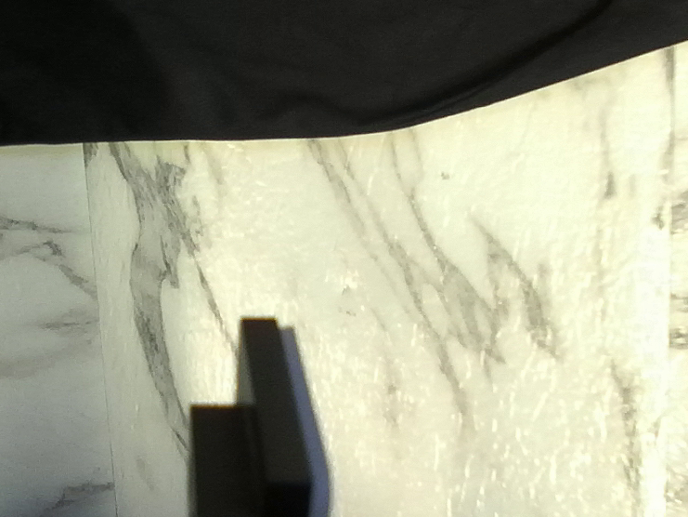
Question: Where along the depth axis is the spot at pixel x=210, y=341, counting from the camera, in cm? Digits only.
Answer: 57.0

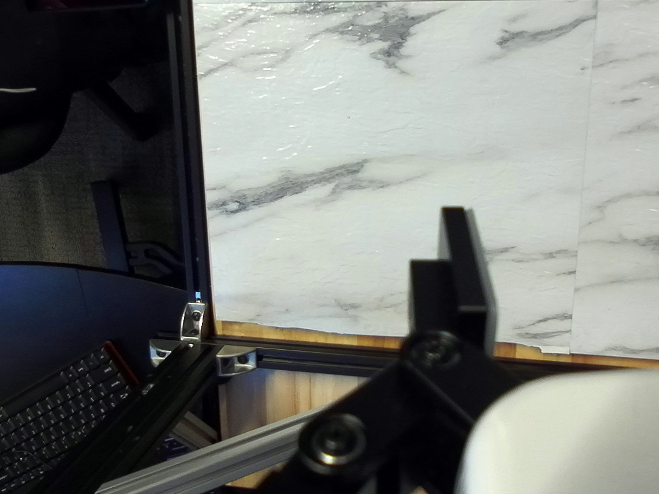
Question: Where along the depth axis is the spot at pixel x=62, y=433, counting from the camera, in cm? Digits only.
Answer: 90.5

